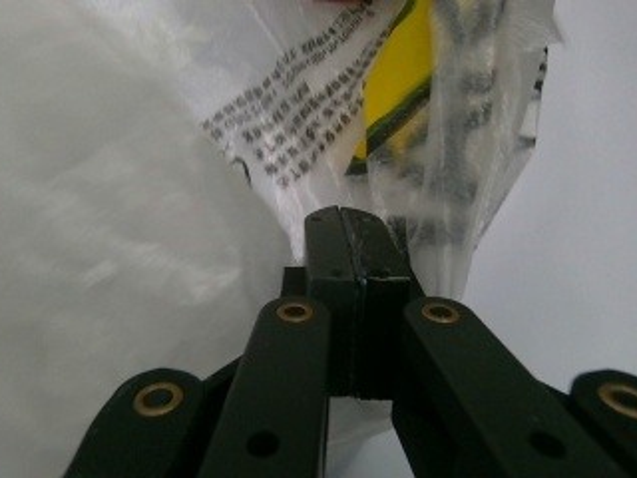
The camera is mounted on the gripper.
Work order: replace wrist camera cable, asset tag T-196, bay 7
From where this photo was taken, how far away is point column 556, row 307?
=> about 5.2 inches
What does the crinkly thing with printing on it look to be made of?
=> clear plastic
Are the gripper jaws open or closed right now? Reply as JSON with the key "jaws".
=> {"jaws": "closed"}
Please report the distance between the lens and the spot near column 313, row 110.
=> about 4.8 inches
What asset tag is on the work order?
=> T-196
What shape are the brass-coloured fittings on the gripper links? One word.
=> round
